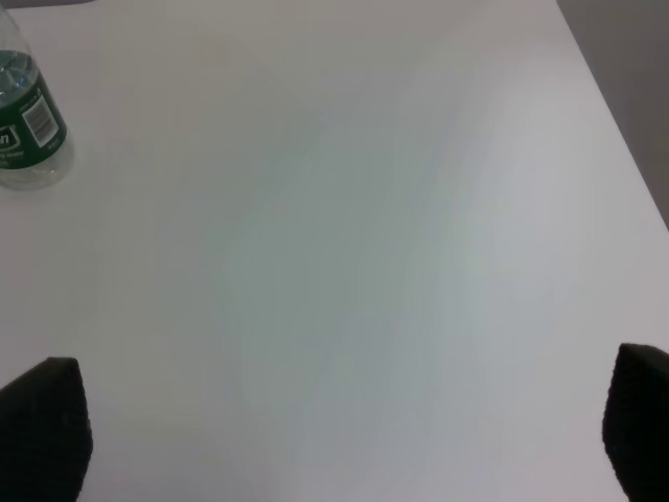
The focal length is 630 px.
Euclidean the surface at (325,318)–the bottle near (26,116) ... 21.6 cm
